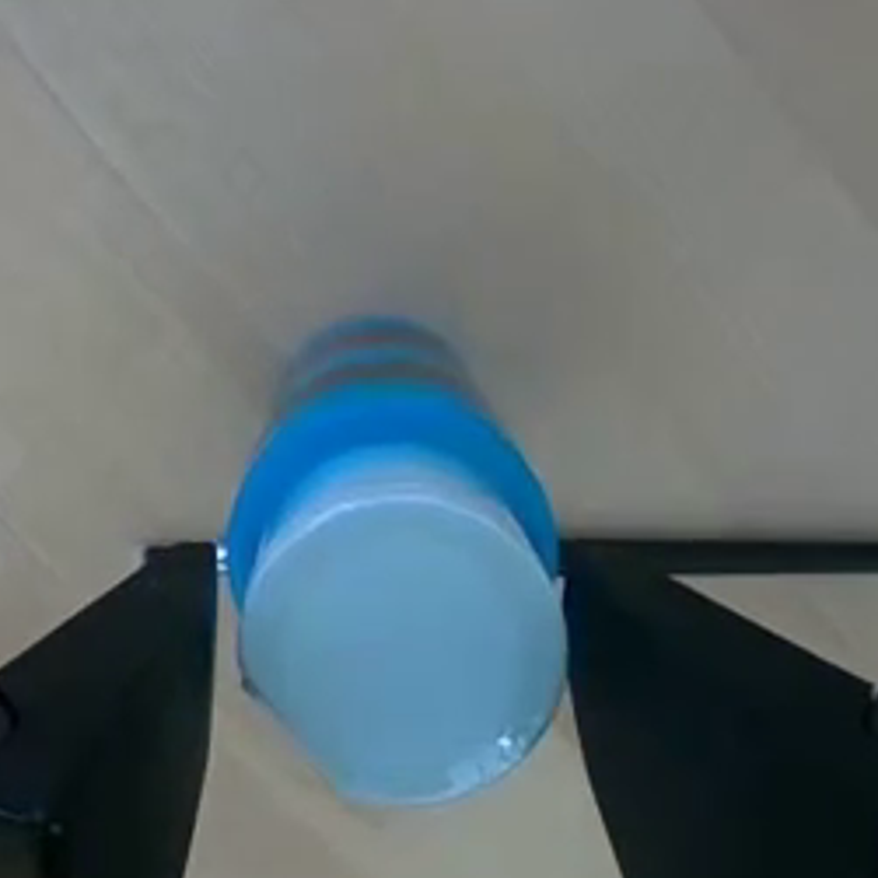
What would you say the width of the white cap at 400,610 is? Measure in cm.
approx. 2.5 cm
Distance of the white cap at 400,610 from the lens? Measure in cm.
approx. 9.2 cm
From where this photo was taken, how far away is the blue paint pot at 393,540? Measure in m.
approx. 0.093 m
